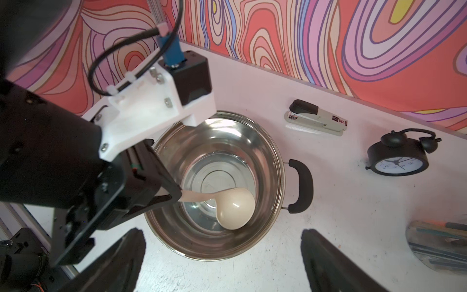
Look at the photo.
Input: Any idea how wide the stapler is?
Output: 5.6 centimeters
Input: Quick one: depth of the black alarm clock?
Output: 33.3 centimeters
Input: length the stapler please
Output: 14.8 centimeters
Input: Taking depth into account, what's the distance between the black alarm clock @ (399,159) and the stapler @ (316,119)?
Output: 17.6 centimeters
